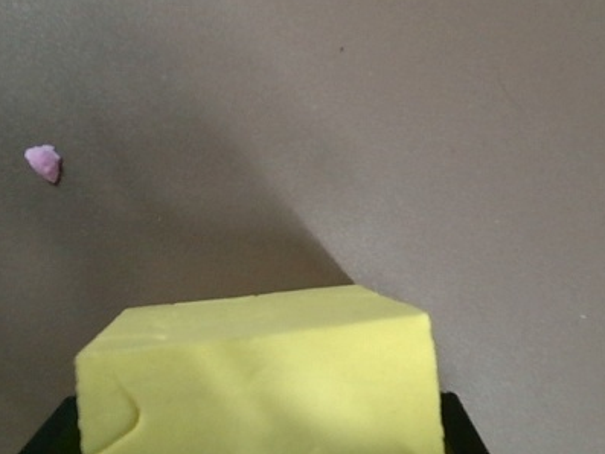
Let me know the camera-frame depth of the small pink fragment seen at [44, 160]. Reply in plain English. The estimated depth of the small pink fragment seen at [44, 160] from the camera is 15.5 cm.
